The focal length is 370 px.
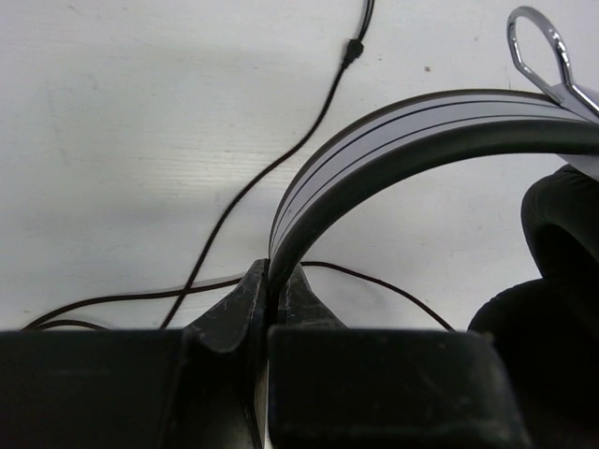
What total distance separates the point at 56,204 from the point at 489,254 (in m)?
0.428

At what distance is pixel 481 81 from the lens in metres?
0.397

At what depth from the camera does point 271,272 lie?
0.112 m

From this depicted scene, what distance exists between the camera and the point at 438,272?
0.393m

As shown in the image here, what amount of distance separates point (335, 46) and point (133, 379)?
36.4 centimetres

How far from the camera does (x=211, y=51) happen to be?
30.8cm

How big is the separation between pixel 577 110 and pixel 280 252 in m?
0.089

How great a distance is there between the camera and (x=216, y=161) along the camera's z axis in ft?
1.033

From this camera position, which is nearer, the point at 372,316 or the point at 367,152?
the point at 367,152

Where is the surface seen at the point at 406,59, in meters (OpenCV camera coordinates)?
(0.115, -0.169, 0.366)

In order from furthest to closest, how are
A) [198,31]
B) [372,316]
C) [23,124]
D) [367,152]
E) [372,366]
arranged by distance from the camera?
[372,316]
[198,31]
[23,124]
[367,152]
[372,366]

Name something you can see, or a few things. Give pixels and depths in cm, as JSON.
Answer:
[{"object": "black-and-white headband", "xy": [421, 123], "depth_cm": 9.8}]

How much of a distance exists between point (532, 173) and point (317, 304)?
1.431 feet

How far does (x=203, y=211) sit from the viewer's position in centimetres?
31.4

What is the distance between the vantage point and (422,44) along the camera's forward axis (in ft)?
1.217

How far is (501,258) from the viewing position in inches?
16.51

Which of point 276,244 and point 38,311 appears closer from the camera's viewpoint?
point 276,244

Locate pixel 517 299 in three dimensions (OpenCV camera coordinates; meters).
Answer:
(0.113, 0.036, 0.183)
